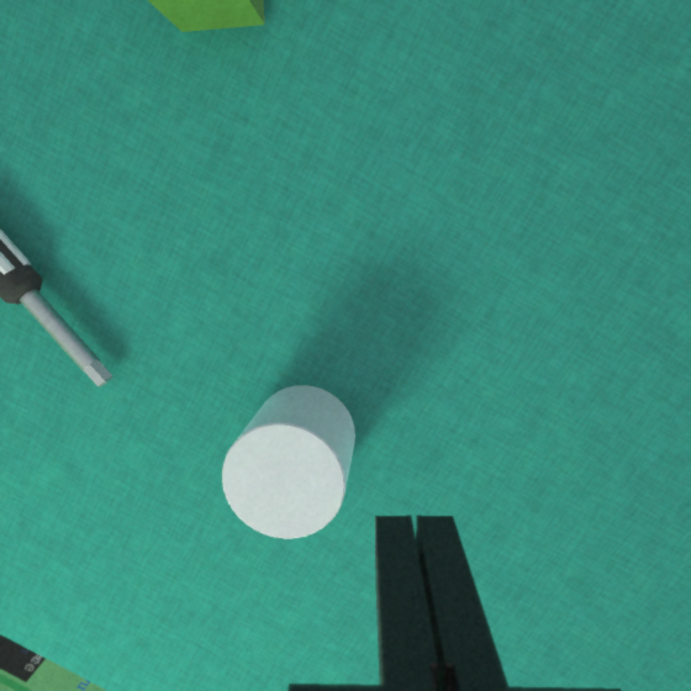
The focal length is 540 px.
Input: What depth would a depth sensor at the camera report for the screwdriver located at 27,293? Round it.
Output: approximately 23 cm
Input: dist the screwdriver located at 27,293 to the point at 490,83? Round it.
Output: approximately 21 cm
Input: How far apart are the cylinder located at 291,463 and the point at 586,611 in real space, point to point? Round it.
Output: approximately 17 cm
